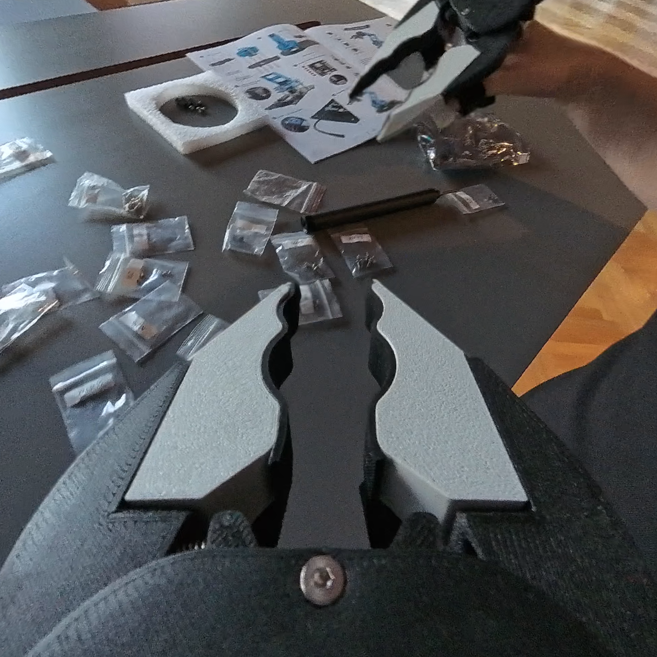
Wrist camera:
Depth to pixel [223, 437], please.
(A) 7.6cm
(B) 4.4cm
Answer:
A
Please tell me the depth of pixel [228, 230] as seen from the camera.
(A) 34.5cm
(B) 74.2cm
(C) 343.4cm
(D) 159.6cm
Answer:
A
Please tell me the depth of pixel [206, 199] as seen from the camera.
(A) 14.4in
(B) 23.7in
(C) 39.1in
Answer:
A
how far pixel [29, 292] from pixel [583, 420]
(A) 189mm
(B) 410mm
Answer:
B
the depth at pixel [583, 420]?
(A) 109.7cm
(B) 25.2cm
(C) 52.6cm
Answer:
B
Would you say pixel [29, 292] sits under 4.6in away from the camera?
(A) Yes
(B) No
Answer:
B
